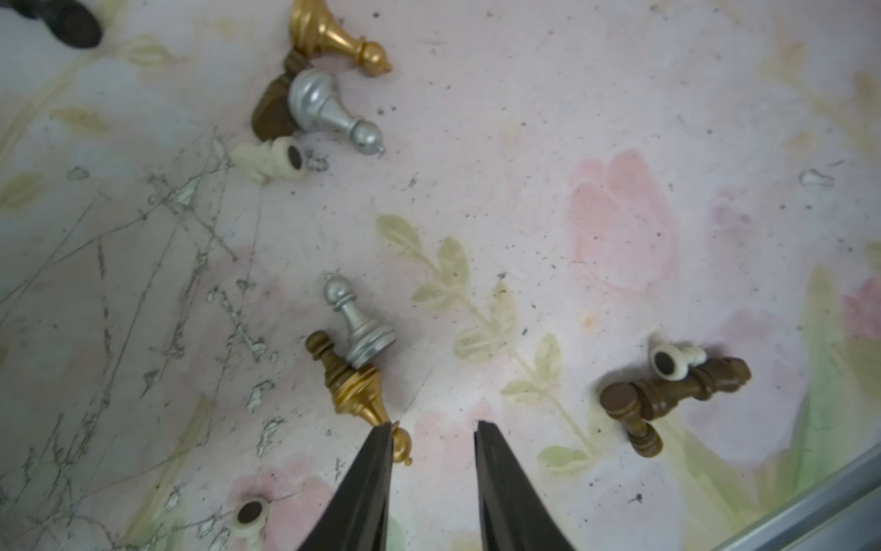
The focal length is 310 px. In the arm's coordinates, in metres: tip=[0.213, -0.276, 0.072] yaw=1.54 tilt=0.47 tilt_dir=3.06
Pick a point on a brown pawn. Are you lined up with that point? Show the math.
Brown pawn: at (273, 123)
Going straight down, the gripper lands at: (431, 376)
Gap right in the picture ≈ -0.068 m
Gap up in the picture ≈ 0.109 m
Picture right, in the arm's axes = (cos(yaw), sin(yaw)) = (cos(1.54), sin(1.54)) = (0.031, 1.000)
Picture up, in the arm's axes = (-sin(yaw), cos(yaw)) = (-1.000, 0.031)
Move = gap right · picture right + gap up · picture up = -0.068 · (0.031, 1.000) + 0.109 · (-1.000, 0.031) = (-0.111, -0.065) m
New position = tip + move = (0.213, -0.276) + (-0.111, -0.065) = (0.102, -0.341) m
Distance to move = √((-0.111)² + (-0.065)²) = 0.129 m
Lined up (within 0.02 m)? 0.129 ≥ 0.02, so no
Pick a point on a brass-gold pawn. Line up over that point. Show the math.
Brass-gold pawn: at (353, 385)
Going straight down, the gripper lands at: (431, 376)
Gap right in the picture ≈ -0.033 m
Gap up in the picture ≈ 0.004 m
Picture right, in the arm's axes = (cos(yaw), sin(yaw)) = (cos(1.54), sin(1.54)) = (0.031, 1.000)
Picture up, in the arm's axes = (-sin(yaw), cos(yaw)) = (-1.000, 0.031)
Move = gap right · picture right + gap up · picture up = -0.033 · (0.031, 1.000) + 0.004 · (-1.000, 0.031) = (-0.005, -0.033) m
New position = tip + move = (0.213, -0.276) + (-0.005, -0.033) = (0.208, -0.309) m
Distance to move = √((-0.005)² + (-0.033)²) = 0.033 m
Lined up to begin with (within 0.02 m)? 0.033 ≥ 0.02, so no
